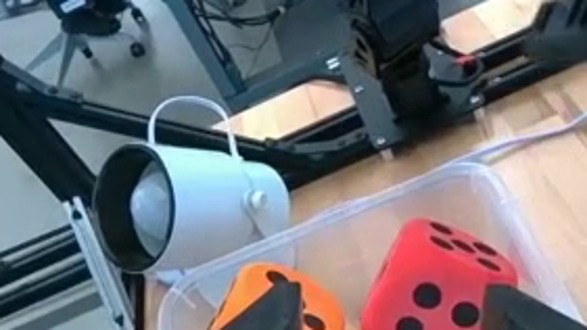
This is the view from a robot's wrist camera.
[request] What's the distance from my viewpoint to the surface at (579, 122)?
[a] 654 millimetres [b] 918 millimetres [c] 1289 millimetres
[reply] [a]
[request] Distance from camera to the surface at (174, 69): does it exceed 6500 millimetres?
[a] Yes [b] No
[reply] [b]
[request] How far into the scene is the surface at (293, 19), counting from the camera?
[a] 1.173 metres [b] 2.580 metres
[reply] [b]
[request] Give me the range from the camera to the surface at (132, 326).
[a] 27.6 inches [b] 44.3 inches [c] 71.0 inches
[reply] [a]
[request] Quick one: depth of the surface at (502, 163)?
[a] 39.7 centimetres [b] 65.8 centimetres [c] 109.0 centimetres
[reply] [b]
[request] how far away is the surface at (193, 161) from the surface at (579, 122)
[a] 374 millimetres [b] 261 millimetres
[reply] [a]
